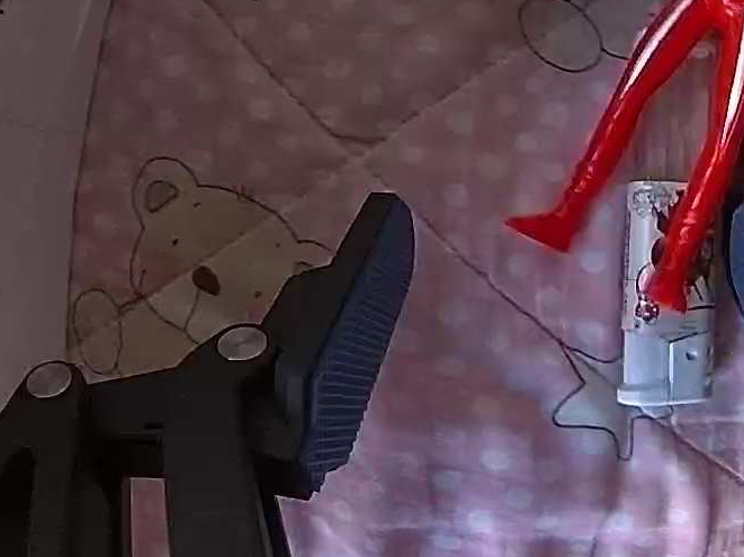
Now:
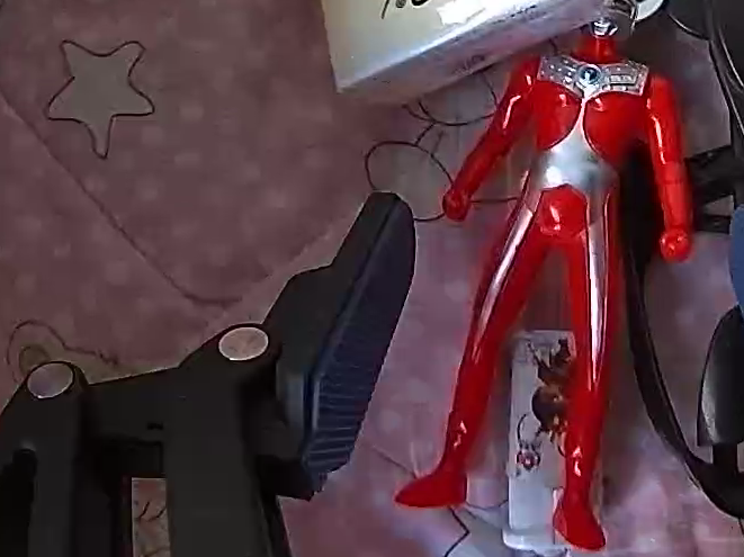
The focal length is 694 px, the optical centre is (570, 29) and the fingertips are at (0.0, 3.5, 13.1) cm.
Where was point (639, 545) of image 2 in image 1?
[741, 414]
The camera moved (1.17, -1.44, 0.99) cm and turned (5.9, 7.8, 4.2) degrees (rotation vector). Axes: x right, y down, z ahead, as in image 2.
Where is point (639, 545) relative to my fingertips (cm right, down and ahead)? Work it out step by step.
Match in image 1: (741, 414)
Lens distortion: too large to triangulate
Depth by eye: about 11.8 cm
Right of the camera: about 1.5 cm
Down from the camera: about 11.1 cm
Offset = (right, down, depth) - fingertips = (1.5, 11.1, 11.8) - (0.0, 3.5, 13.1) = (1.5, 7.6, -1.3) cm
Would the fingertips close on that exact spot? no
